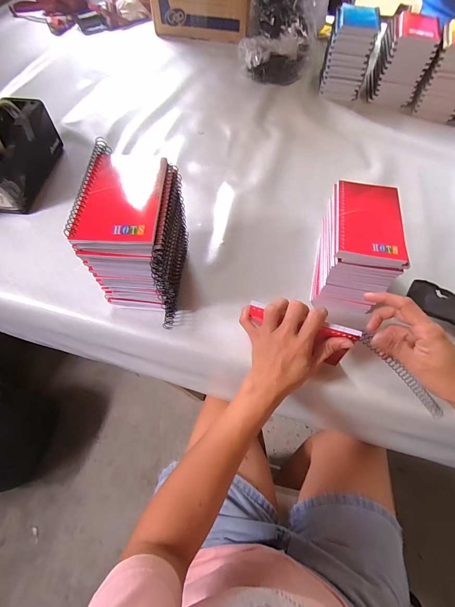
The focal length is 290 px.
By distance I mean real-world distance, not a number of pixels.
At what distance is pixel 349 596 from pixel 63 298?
540 millimetres

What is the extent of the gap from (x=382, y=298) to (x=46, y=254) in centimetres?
50.1

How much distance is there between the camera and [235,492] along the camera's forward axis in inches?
17.37

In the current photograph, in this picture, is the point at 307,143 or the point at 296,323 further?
the point at 307,143

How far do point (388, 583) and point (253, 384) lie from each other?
326 mm

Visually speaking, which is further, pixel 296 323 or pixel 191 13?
pixel 191 13

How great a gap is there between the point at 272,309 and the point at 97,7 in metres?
1.06

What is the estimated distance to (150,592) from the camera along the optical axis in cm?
22.4

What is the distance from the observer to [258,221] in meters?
0.52

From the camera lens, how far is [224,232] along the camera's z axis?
1.681 ft

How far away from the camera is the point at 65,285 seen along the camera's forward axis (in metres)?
0.44

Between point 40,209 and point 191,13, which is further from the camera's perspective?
point 191,13

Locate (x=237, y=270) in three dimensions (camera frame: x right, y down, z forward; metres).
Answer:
(0.017, -0.053, 0.475)

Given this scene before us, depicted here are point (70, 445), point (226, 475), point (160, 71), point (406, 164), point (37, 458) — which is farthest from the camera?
point (70, 445)

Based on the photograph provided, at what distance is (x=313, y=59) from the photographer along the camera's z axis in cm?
71.9

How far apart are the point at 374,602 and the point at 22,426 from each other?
983mm

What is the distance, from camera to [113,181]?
0.32 meters

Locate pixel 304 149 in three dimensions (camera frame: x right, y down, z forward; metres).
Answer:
(0.163, -0.326, 0.617)

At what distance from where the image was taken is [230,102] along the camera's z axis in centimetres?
68.8

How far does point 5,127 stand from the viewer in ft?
1.56

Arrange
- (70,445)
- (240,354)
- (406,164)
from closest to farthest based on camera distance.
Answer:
(240,354) < (406,164) < (70,445)

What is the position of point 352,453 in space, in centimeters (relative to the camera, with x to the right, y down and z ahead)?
(21.6, 25.9, 50.7)

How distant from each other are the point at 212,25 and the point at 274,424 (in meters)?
1.27
